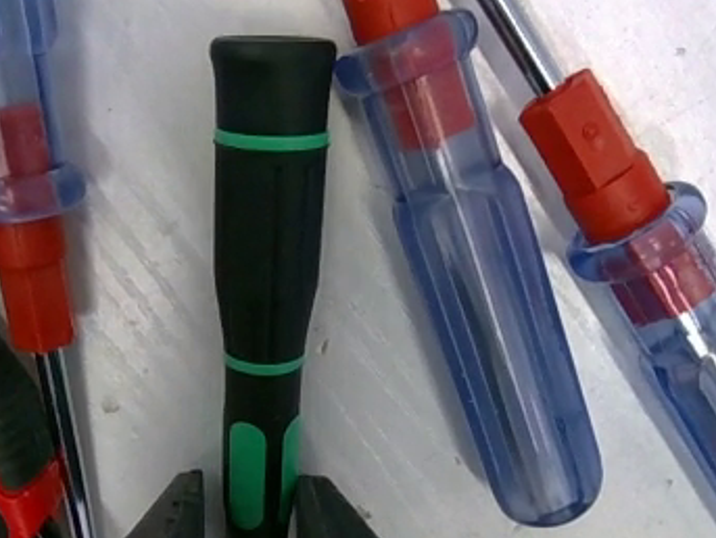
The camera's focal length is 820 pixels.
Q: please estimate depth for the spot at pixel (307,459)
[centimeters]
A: 14.3 cm
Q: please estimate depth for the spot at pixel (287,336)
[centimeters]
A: 12.2 cm
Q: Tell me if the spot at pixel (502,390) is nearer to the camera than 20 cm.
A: yes
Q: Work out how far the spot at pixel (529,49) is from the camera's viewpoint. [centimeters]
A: 12.8 cm
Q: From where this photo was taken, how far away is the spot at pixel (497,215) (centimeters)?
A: 12.5 cm
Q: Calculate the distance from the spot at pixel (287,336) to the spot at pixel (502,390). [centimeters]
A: 3.4 cm
